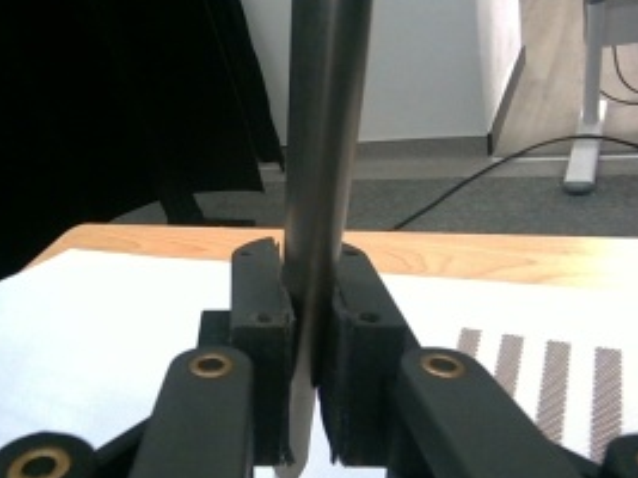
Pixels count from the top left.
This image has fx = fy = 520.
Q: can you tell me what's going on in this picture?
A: a dark gripper is holding a long silver metal object upright over a wood-edged table with a white surface, with a carpeted floor and a black cable behind it.
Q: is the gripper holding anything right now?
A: yes, it's gripping a slim, shiny silver metal object between its jaws.
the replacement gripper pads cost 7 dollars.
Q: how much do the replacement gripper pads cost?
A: they cost 7 dollars.
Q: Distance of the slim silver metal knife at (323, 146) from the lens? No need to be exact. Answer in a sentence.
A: It's roughly 7 centimetres from the lens.
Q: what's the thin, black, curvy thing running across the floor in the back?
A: a cable
